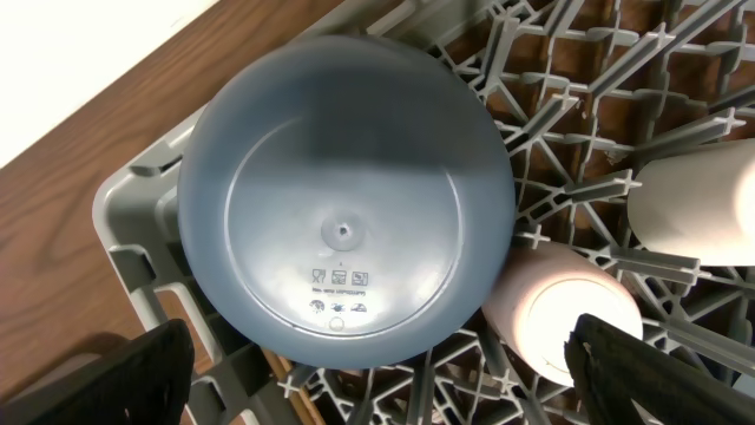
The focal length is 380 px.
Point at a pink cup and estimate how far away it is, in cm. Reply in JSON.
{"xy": [566, 312], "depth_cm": 17.7}
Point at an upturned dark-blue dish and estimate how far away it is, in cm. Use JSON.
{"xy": [343, 201], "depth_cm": 18.8}
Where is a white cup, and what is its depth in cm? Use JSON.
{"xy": [696, 206], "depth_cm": 19.2}
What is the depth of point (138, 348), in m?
0.079
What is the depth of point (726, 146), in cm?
18.9
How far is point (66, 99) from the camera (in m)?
0.359
